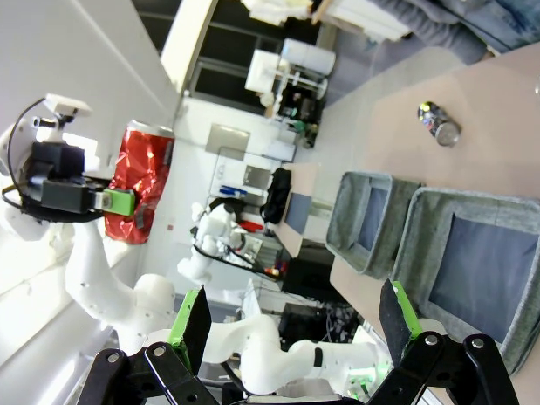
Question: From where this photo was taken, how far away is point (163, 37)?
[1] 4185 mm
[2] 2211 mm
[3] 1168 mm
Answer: [1] 4185 mm

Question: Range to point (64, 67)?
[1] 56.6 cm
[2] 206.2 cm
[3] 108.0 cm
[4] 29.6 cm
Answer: [2] 206.2 cm

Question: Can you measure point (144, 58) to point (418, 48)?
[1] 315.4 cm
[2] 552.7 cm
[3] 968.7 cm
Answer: [1] 315.4 cm

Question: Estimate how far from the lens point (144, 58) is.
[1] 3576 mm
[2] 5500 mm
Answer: [1] 3576 mm

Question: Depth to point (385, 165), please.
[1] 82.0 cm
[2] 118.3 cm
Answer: [1] 82.0 cm

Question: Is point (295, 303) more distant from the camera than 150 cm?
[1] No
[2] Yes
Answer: [2] Yes

